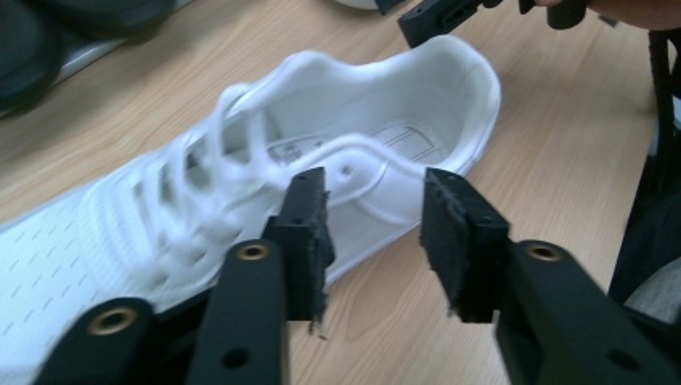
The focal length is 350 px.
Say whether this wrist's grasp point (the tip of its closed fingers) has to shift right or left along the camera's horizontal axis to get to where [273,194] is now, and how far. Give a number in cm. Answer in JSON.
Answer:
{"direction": "left", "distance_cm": 4.1}

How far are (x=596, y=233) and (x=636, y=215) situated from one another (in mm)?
48

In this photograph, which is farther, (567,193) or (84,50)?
(567,193)

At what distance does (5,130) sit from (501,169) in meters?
0.34

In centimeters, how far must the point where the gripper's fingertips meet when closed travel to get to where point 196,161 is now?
10.3

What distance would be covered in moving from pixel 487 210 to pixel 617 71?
384 mm

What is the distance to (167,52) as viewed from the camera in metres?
0.27

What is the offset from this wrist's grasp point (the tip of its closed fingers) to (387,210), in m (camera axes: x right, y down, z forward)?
(0.014, 0.007, 0.067)

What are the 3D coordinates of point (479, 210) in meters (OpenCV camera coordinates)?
(0.033, 0.004, 0.082)

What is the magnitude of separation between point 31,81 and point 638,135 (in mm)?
461

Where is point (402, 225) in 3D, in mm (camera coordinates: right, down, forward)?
(34, 18, 190)

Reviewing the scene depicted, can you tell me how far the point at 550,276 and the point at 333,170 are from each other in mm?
108

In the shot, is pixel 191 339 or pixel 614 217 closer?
pixel 191 339

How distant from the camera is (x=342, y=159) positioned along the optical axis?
0.16 meters

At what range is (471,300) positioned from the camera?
0.264ft

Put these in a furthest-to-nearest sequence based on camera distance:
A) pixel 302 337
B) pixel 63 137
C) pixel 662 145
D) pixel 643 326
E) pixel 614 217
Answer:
pixel 662 145
pixel 614 217
pixel 63 137
pixel 302 337
pixel 643 326

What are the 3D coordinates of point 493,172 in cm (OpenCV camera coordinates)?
(11.7, -1.5, 26.5)

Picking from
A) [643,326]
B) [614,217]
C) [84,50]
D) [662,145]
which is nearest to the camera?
[643,326]

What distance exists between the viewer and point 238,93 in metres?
0.17

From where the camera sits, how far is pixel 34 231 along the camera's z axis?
0.599ft

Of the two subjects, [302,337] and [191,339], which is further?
[302,337]

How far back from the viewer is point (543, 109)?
306 mm

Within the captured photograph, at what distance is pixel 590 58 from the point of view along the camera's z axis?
1.151 feet

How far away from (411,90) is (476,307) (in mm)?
158

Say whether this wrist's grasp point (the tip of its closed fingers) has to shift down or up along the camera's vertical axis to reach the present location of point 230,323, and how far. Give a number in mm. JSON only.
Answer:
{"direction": "down", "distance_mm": 19}

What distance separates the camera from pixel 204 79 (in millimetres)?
260

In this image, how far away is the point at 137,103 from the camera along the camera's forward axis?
241 mm
